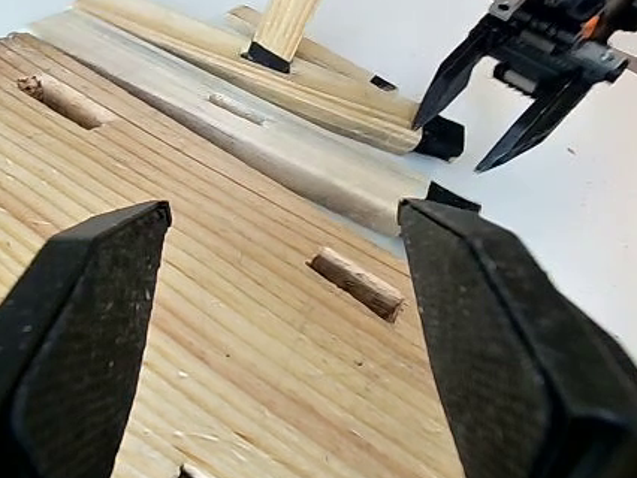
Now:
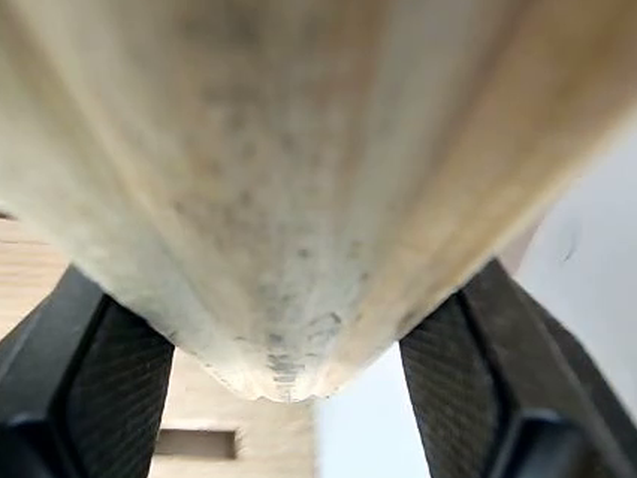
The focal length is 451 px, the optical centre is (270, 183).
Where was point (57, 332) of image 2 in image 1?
moved
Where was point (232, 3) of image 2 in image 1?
out of view
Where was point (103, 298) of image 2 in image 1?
moved
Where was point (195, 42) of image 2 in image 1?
out of view
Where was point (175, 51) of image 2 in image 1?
out of view
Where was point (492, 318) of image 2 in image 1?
on the gripper
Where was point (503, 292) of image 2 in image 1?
on the gripper
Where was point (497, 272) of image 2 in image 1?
on the gripper
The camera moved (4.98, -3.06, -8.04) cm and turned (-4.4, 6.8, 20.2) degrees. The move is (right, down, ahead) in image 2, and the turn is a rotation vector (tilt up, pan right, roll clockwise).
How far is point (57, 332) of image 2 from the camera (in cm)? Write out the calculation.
Same point in image 1: it moved, so can't triangulate
Depth by eye ~ 6.0 cm
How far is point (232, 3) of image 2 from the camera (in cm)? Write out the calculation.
Same point in image 1: out of view, so can't triangulate
Depth by eye ~ 3.3 cm
